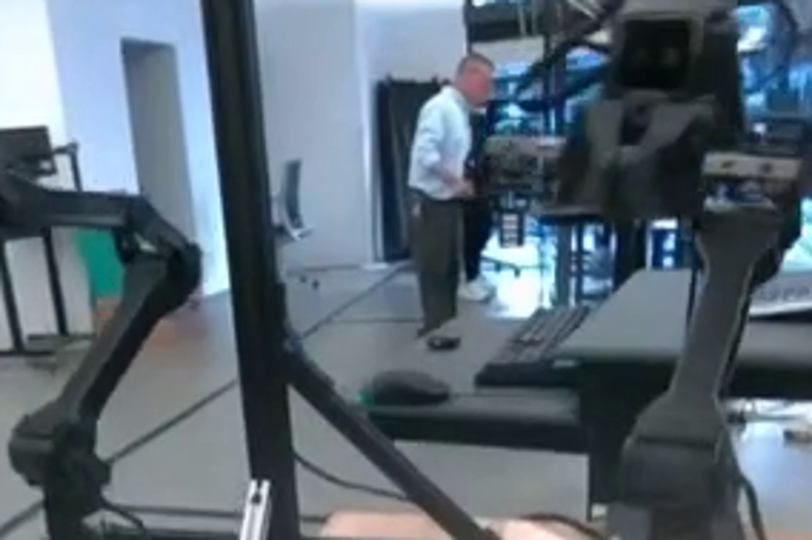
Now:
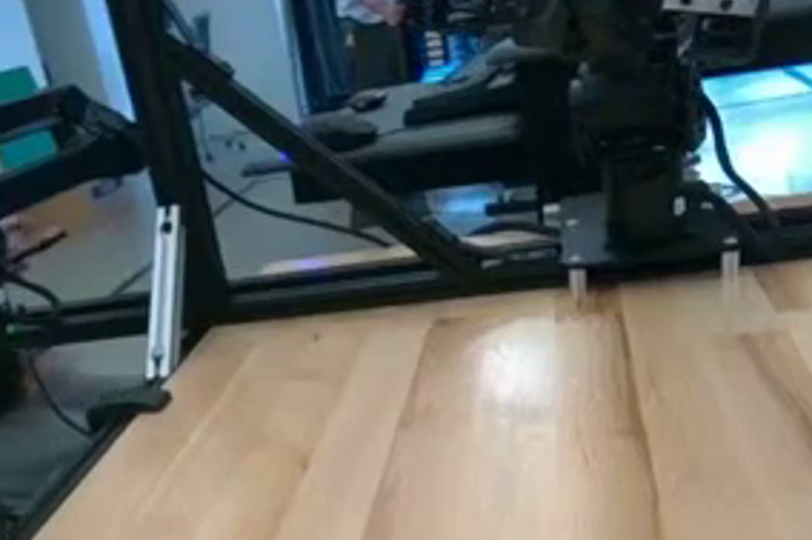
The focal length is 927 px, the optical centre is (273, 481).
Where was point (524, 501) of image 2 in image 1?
out of view
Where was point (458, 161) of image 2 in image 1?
[521, 431]
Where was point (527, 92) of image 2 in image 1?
[587, 379]
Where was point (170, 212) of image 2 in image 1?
[261, 485]
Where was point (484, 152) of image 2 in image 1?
[545, 429]
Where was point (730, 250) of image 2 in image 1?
out of view
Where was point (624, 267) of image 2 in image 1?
out of view
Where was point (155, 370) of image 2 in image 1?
out of view
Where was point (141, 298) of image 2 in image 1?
out of view
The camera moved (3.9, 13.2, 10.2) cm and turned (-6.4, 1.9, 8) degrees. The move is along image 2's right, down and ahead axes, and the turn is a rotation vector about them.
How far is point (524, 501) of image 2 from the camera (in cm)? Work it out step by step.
Match in image 1: out of view, so can't triangulate
Depth: about 46.1 cm
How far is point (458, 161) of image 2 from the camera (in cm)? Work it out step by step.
Match in image 1: (521, 431)
Lens distortion: small
With the camera's turn undone = (521, 431) rotated by (6.4, -1.9, -8) degrees = (475, 295)
Shift in y = 295 - 161 = 134 px
Pixels from centre = 295 - 481 = -186 px
Depth = (focal length * move down - pixels from centre * move ahead) / shift = (927 * 13.2 - (-186) * 10.2) / 134 = (12236.4 - (-1897.2)) / 134 = 14133.6 / 134 = 105.5 cm
